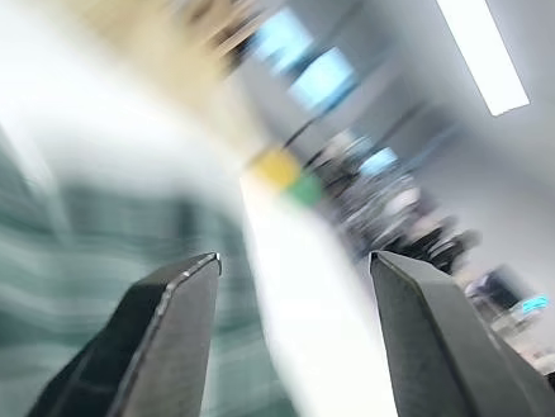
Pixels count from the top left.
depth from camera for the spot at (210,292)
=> 0.098 m
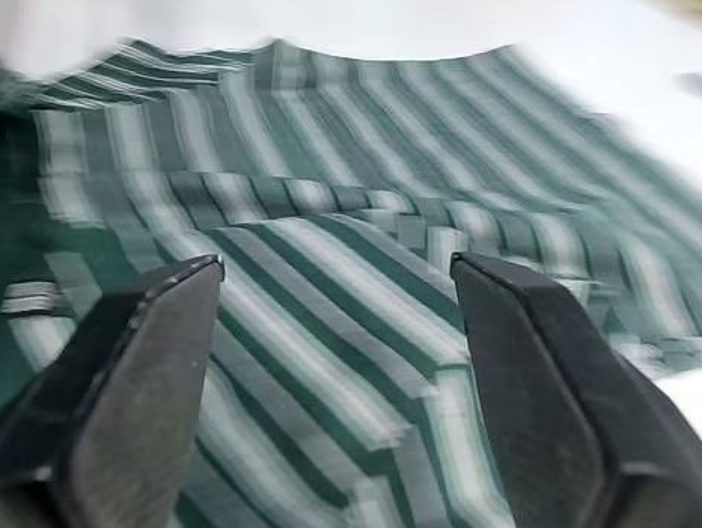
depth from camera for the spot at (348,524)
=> 0.152 m
